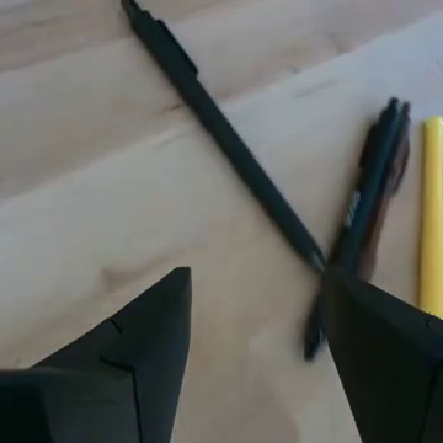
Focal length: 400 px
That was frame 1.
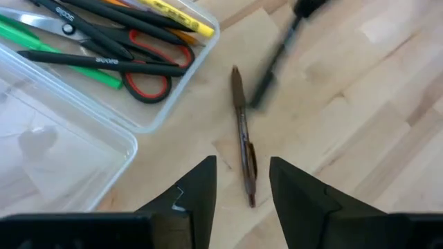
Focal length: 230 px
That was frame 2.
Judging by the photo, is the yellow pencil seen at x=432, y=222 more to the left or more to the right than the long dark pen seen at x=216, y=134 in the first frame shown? right
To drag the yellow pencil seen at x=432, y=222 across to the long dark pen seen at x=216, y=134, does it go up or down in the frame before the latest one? up
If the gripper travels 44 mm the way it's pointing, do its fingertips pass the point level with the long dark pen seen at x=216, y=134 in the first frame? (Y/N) N
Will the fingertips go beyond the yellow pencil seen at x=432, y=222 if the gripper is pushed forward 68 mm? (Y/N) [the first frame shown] N
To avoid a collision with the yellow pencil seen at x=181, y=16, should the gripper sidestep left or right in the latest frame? right
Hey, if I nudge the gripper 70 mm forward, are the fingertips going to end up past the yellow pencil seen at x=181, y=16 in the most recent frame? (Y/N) N
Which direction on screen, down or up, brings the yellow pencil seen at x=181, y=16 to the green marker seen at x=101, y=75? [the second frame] down
